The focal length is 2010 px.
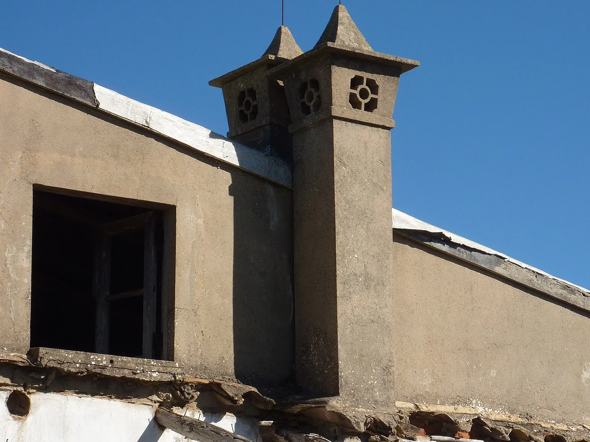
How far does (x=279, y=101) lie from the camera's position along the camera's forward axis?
17.3m

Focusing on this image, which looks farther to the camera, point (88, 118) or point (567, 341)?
point (567, 341)

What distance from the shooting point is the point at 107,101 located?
47.1 feet

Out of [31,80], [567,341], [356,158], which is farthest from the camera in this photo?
[567,341]

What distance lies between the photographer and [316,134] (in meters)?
16.2

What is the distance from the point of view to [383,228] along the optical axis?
16.2 metres

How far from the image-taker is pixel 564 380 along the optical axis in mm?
19059

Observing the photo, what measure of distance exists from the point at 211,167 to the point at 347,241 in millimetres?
1217

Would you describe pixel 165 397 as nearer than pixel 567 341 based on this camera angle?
Yes

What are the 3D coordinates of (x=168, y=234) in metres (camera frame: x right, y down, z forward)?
(-0.94, 0.10, 14.98)

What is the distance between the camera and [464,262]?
18011mm

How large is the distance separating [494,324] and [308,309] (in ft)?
9.73

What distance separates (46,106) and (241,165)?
243cm

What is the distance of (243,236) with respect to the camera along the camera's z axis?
15789mm

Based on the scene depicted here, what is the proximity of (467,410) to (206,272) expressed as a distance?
3.30 meters

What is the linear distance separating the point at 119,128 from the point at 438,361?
4142 mm

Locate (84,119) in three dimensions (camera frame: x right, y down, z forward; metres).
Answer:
(-1.48, -0.71, 14.15)

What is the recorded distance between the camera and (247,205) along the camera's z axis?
15929 millimetres

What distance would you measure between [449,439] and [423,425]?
378mm

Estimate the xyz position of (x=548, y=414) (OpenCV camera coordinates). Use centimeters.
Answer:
(235, 179, 1858)

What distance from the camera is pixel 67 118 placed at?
14.0 meters

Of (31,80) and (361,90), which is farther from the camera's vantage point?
(361,90)

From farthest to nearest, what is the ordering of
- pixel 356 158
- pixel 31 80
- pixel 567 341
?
pixel 567 341, pixel 356 158, pixel 31 80
